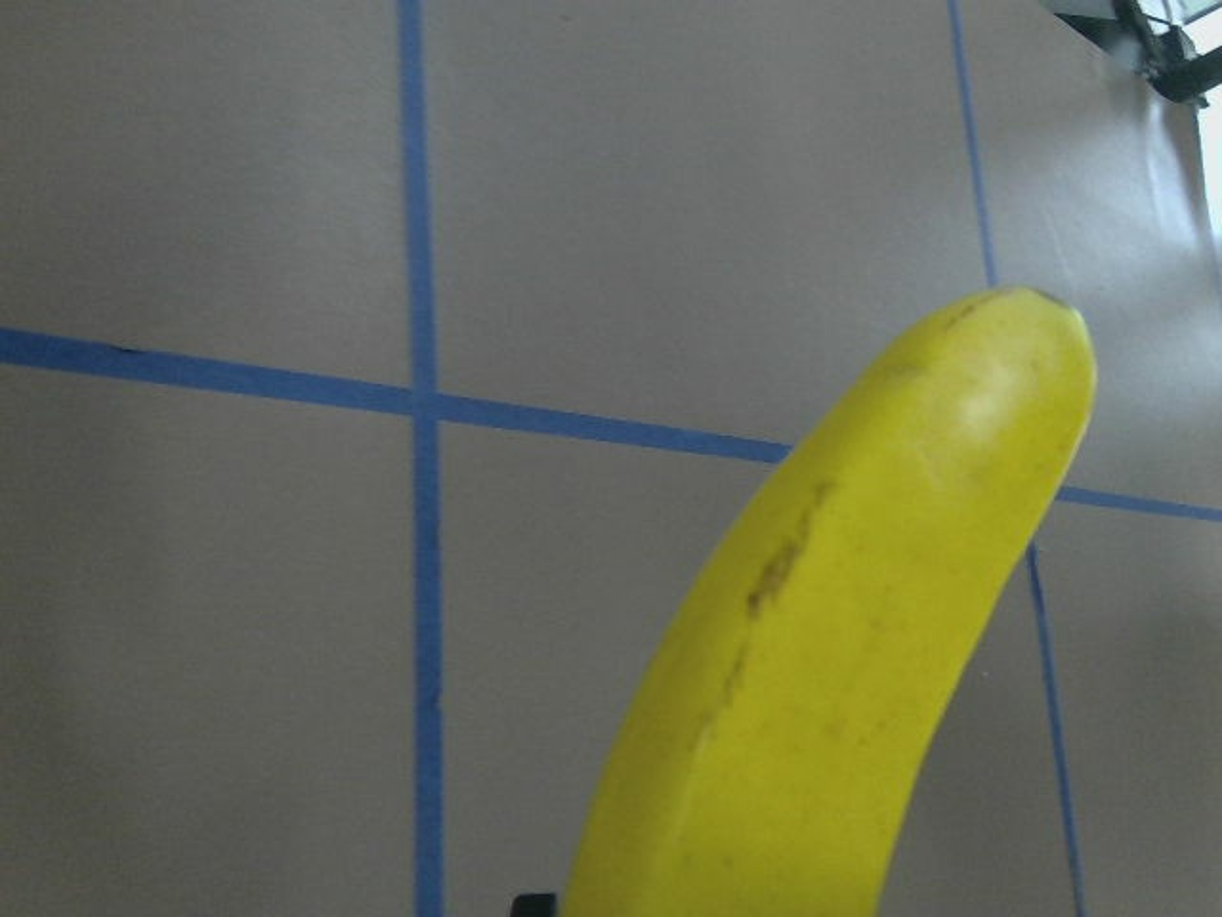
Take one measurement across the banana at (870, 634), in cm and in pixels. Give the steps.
Real size ≈ 3.9 cm
Edges: (707, 563), (960, 674)
Size in pixels = sqrt((960 - 707)^2 + (674 - 563)^2) = 276 px
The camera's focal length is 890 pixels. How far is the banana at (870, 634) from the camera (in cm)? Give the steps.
Distance = focal length * real size / size in pixels = 890 * 3.9 / 276 = 12.6 cm
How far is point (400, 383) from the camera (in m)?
0.315
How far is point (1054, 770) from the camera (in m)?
0.514
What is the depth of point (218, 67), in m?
0.297
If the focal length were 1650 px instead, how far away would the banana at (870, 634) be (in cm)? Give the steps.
Distance = focal length * real size / size in pixels = 1650 * 3.9 / 276 = 23.3 cm
